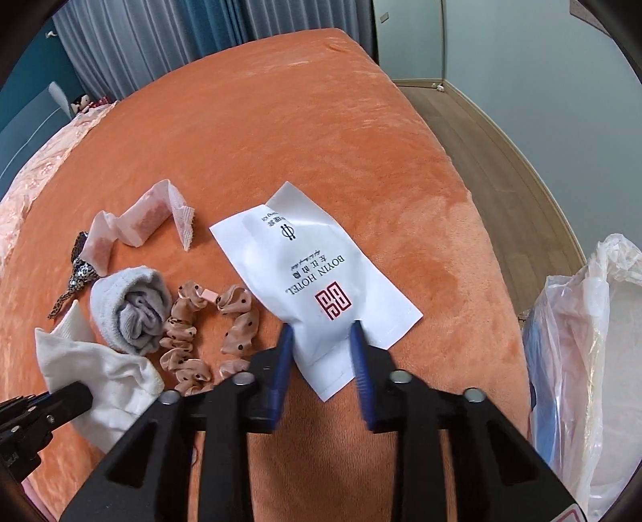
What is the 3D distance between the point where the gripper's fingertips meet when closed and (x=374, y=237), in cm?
6.6

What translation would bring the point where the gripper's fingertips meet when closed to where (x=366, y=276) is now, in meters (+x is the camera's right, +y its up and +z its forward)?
(0.022, 0.033, 0.003)

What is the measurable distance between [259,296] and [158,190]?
133 millimetres

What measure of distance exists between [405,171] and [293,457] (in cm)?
20.0

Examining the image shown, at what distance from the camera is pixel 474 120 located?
106.7 centimetres

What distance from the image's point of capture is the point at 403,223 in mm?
151

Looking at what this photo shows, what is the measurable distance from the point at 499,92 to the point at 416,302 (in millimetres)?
1429

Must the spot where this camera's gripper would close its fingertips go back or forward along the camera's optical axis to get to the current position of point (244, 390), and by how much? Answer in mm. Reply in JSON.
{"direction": "back", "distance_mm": 58}

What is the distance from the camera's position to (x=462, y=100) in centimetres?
113.3

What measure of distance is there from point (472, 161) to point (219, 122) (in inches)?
41.12

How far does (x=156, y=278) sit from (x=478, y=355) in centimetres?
19.0

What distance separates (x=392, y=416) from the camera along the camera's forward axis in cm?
6.5

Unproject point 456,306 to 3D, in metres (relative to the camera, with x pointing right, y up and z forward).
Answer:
(0.073, -0.020, 0.122)

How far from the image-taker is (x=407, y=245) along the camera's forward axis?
143mm

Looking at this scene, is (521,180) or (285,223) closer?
(285,223)

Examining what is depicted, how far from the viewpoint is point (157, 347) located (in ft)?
0.394

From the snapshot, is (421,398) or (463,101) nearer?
(421,398)

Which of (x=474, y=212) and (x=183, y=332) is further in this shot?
(x=474, y=212)

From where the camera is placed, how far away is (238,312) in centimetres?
12.2

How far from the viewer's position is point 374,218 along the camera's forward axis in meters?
0.154

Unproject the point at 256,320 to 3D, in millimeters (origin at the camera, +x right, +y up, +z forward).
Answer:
(-35, -26, 125)

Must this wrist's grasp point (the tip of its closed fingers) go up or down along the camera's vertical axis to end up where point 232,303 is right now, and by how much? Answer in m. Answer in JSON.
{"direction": "up", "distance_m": 0.019}

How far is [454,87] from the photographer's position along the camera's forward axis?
1.180 metres

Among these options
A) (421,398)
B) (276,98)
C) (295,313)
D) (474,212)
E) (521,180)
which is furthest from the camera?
(521,180)

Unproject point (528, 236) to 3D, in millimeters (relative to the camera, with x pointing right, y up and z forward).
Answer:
(754, 121, 674)

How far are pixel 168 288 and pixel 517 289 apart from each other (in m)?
0.836

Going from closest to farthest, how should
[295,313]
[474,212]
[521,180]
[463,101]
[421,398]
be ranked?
[421,398], [295,313], [474,212], [521,180], [463,101]
